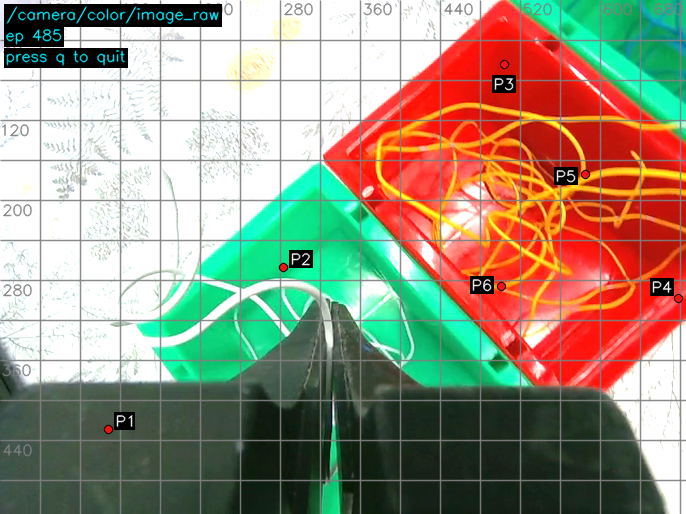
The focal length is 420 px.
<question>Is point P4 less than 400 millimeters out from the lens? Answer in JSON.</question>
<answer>{"value": true}</answer>
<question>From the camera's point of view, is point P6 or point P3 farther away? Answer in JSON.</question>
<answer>{"value": "point P6"}</answer>
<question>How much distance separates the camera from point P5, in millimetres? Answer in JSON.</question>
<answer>{"value_mm": 208}</answer>
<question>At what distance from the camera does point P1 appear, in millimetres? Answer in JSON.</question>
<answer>{"value_mm": 32}</answer>
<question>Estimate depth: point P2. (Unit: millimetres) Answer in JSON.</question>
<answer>{"value_mm": 253}</answer>
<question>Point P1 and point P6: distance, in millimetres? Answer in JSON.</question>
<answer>{"value_mm": 249}</answer>
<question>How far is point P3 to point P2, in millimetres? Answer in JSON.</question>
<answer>{"value_mm": 163}</answer>
